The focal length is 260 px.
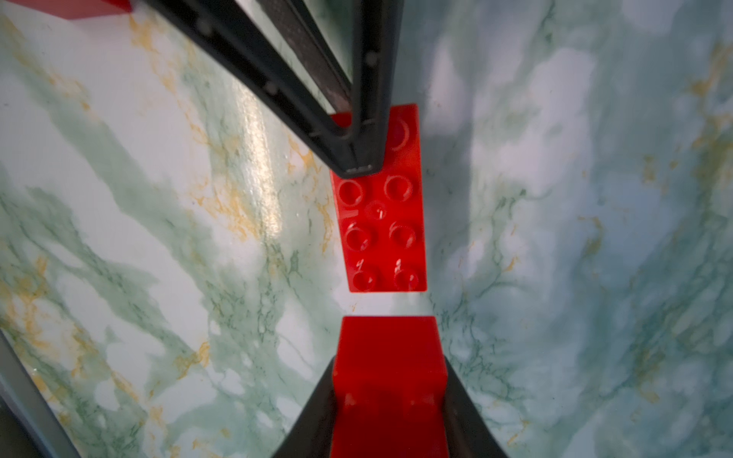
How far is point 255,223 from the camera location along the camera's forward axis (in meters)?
0.135

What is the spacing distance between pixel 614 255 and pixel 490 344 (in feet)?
0.261

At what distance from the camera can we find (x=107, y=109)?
120mm

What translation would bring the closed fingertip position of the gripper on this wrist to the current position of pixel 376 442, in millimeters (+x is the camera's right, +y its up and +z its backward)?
(-1, -4, 26)

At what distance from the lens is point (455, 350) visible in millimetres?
158

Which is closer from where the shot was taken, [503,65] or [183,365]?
[503,65]

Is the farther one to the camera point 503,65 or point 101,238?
point 101,238

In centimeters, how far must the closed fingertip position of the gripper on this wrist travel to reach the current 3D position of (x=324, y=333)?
7.1

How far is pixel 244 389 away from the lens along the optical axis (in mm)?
175

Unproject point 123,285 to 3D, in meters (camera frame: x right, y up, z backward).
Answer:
(-0.149, -0.033, -0.150)

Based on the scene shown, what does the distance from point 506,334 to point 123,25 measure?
23.5 cm

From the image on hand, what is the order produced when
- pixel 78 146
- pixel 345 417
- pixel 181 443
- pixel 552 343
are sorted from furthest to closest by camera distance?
pixel 181 443, pixel 552 343, pixel 78 146, pixel 345 417

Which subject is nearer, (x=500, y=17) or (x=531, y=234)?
(x=500, y=17)

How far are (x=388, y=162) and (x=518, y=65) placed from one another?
77 millimetres

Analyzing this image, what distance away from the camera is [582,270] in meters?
0.138

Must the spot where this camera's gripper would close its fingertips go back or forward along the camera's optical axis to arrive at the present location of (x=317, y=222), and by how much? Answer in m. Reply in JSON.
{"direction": "forward", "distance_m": 0.039}

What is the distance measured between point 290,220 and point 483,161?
0.100 meters

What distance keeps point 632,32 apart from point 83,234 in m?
0.279

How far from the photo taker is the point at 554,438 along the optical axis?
18.0 centimetres

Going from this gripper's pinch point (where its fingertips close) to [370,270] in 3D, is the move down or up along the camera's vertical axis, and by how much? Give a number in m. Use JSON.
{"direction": "up", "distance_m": 0.035}

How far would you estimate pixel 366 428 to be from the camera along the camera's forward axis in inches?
2.76

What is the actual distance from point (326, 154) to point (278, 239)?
77 mm

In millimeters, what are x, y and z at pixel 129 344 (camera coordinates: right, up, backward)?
(-160, -72, -165)

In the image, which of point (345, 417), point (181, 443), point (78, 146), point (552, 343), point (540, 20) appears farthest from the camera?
point (181, 443)

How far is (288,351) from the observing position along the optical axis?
16.3 cm

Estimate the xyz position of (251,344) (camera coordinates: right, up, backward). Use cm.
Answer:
(-8.0, -7.0, -16.2)

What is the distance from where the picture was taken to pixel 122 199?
13.3cm
